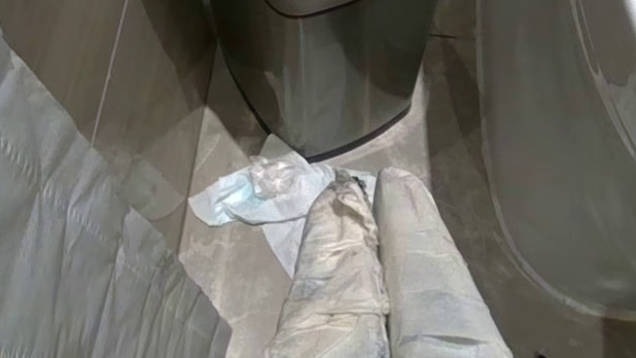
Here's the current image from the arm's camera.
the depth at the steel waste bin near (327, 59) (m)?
0.600 meters
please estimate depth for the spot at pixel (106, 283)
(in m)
0.265 meters
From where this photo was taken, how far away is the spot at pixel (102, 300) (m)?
0.263 meters
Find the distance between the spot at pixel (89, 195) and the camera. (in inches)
9.2 inches
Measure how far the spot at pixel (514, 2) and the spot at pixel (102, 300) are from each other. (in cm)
54.0 centimeters
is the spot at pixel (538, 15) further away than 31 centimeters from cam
yep
